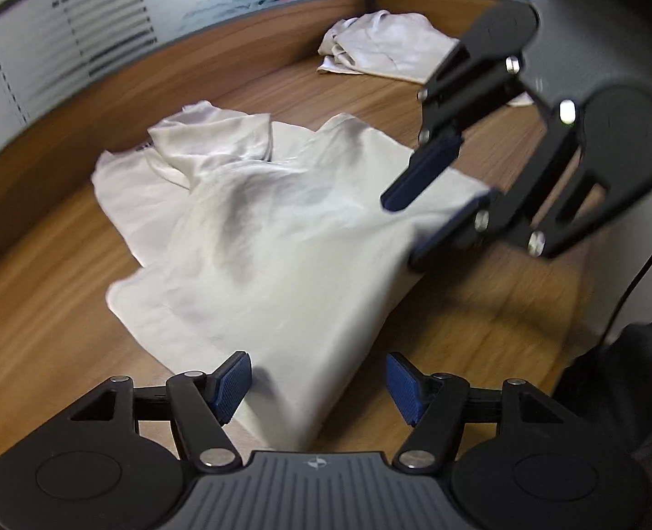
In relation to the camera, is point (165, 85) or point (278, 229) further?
point (165, 85)

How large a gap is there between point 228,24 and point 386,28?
0.293 m

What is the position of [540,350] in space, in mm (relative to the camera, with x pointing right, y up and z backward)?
(121, -46, -160)

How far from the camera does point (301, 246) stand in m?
0.232

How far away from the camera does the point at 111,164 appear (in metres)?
0.373

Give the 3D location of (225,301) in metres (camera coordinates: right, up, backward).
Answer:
(-0.066, -0.024, -0.216)

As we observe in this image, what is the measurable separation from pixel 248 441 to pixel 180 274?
0.138 meters

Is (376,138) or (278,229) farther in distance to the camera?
(376,138)

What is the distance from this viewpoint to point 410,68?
0.471m

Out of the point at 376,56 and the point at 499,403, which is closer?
the point at 499,403

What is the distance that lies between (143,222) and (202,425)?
11.04 inches

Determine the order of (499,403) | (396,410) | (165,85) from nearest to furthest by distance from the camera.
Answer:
(499,403)
(396,410)
(165,85)

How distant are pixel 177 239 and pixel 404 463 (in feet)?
0.837

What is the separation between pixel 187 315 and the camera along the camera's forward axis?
21.3 cm

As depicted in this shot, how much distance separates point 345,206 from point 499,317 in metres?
0.137

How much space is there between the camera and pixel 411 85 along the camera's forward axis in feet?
1.429

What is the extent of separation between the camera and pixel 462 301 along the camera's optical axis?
19.1cm

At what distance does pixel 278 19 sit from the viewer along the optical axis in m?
0.517

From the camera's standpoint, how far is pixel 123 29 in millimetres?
345

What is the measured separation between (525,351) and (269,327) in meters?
0.147

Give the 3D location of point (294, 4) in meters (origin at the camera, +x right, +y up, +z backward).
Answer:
(-0.059, 0.507, -0.520)

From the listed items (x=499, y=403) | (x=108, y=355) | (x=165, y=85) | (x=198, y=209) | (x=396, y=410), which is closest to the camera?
(x=499, y=403)

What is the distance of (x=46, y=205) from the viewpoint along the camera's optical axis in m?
0.376
